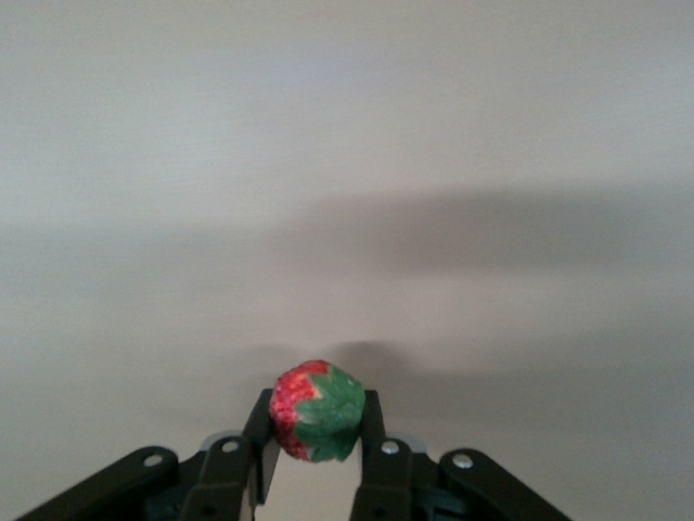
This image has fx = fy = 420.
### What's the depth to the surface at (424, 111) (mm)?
155 mm

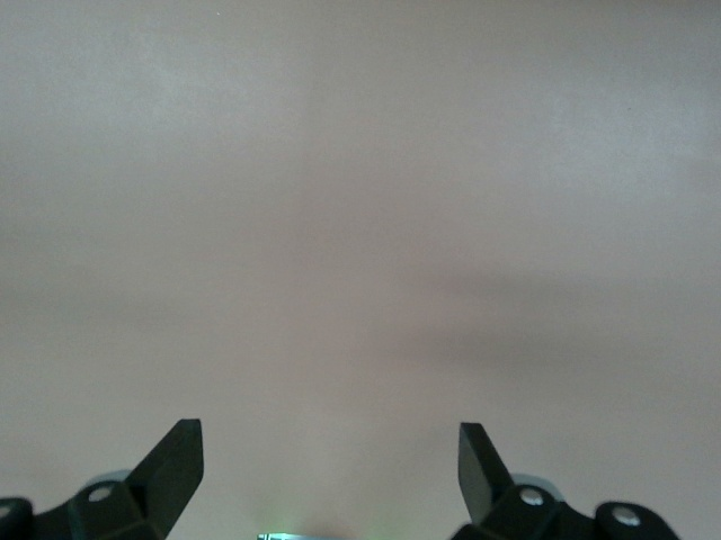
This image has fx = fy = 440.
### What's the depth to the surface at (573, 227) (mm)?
561 mm

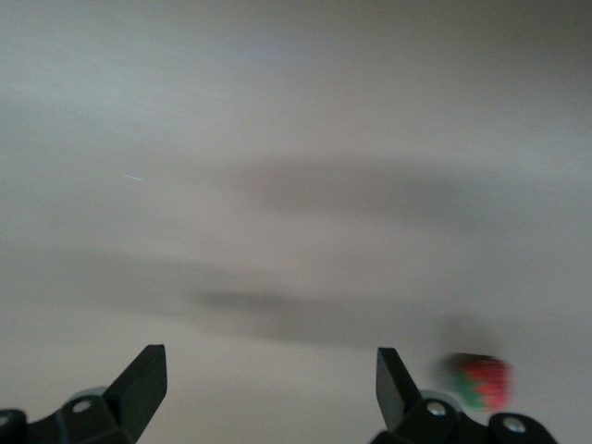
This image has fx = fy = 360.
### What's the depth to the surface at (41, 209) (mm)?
208 mm

